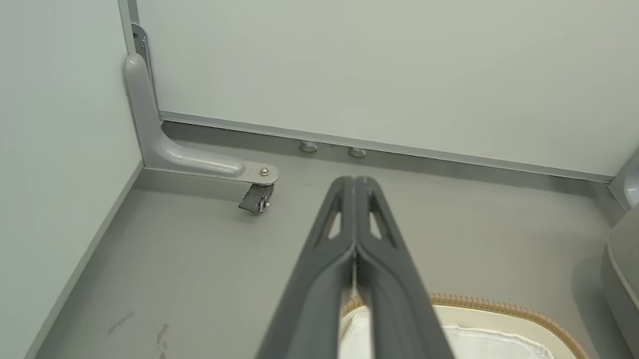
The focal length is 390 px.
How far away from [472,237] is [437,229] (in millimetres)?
67

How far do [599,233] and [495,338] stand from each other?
490 mm

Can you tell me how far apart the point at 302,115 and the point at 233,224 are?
0.758 ft

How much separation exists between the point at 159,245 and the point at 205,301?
0.407 feet

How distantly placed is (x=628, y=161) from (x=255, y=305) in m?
0.79

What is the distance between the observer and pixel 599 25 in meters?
0.58

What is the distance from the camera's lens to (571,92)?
2.176ft

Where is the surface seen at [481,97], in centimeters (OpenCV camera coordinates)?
(29.3, -14.9, 67.8)

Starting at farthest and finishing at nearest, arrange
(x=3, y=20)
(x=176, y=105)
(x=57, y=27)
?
(x=176, y=105) > (x=57, y=27) > (x=3, y=20)

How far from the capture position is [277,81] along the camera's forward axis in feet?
2.20

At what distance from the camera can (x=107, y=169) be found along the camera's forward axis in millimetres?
517

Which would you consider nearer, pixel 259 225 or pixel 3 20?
pixel 3 20

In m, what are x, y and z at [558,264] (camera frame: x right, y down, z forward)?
(0.444, 0.157, 0.695)

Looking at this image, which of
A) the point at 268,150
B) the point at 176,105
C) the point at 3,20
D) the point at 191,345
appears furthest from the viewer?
the point at 268,150

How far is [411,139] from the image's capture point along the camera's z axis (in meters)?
0.75

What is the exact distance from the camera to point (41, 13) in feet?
1.13

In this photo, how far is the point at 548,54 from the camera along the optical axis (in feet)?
2.03

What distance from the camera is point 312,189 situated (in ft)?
2.46

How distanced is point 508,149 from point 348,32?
1.317 feet

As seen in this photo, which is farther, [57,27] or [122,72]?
[122,72]

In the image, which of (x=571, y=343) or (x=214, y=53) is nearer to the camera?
(x=571, y=343)

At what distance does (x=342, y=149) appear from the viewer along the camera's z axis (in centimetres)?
85.3

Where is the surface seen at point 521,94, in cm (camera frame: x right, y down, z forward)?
(36.3, -15.4, 67.0)
